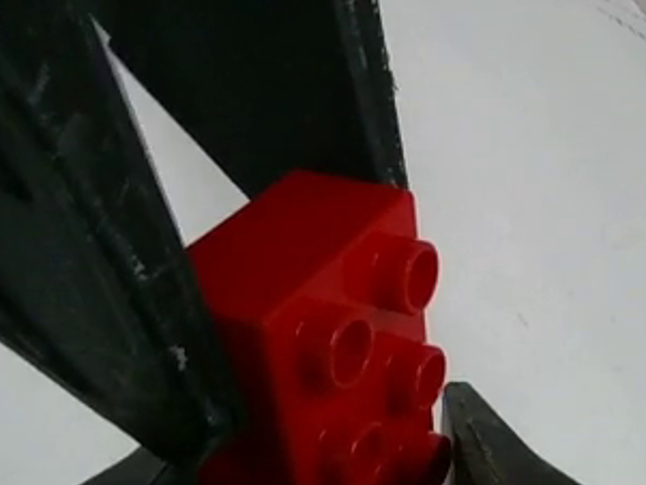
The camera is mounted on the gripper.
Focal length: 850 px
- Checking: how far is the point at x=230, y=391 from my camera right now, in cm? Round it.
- 10 cm
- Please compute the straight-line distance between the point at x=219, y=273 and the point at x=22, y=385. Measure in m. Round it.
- 0.36 m
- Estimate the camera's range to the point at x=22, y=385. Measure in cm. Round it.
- 43 cm
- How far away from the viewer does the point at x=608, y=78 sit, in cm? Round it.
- 65 cm
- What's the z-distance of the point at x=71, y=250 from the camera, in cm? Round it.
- 9 cm
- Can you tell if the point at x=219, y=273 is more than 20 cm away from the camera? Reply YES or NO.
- NO
